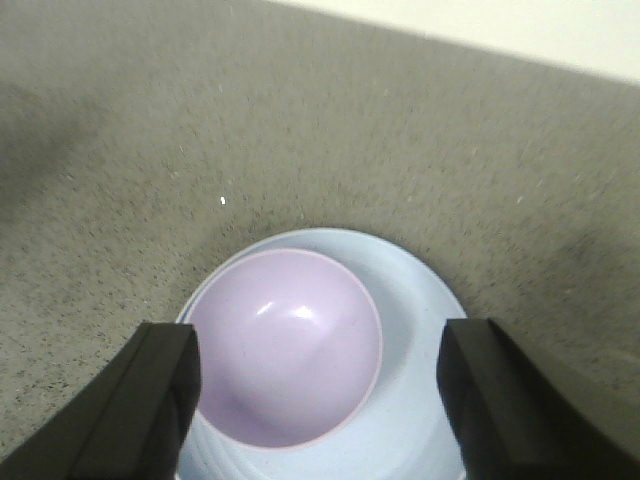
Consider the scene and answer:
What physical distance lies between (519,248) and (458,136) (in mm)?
128

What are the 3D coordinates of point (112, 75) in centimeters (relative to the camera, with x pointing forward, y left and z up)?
(55.5, 23.2, 16.4)

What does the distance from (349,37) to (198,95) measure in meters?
0.183

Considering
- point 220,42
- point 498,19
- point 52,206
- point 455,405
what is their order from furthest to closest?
1. point 220,42
2. point 498,19
3. point 52,206
4. point 455,405

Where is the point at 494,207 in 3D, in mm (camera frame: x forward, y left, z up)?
(434, -150, 14)

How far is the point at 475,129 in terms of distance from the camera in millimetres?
482

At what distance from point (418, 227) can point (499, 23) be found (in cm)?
24.6

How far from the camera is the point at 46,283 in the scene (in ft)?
1.376

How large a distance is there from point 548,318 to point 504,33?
0.996 feet

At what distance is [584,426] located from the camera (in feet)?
0.237

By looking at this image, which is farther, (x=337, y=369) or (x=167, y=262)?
(x=167, y=262)

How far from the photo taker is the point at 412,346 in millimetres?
365

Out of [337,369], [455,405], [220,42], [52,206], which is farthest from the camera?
[220,42]

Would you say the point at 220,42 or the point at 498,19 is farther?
the point at 220,42

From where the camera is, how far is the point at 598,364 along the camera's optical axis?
36.0 centimetres

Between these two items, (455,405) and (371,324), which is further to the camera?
(371,324)

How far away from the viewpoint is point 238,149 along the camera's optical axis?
0.487 m

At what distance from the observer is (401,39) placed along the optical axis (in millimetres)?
559

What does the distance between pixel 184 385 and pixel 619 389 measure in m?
0.354

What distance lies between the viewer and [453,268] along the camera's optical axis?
40.4 cm

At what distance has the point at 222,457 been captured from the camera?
1.096 ft

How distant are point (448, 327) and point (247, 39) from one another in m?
0.534

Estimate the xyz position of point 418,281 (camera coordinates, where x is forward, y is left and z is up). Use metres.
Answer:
(0.376, -0.073, -0.044)
